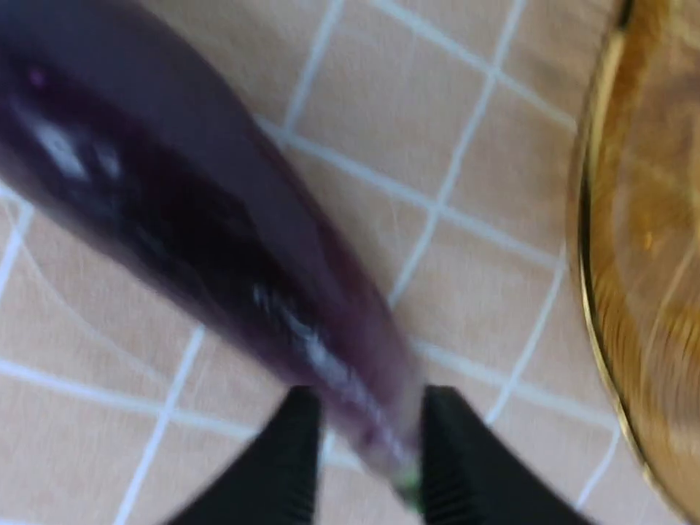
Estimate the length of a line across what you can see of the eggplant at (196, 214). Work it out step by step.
Physical span ≈ 4.1 cm
Opposite edges: (143, 282), (262, 131)
Span in pixels = √((262 - 143)² + (282 - 131)²) = 192 px
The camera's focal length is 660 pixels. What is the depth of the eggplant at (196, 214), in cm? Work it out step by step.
Depth = focal length × physical span / span in pixels = 660 × 4.1 / 192 = 14.1 cm
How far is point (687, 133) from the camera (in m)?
0.214
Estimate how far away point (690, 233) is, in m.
0.224
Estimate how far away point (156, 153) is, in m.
0.126
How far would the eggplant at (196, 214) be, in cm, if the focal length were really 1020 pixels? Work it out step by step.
Depth = focal length × physical span / span in pixels = 1020 × 4.1 / 192 = 21.8 cm
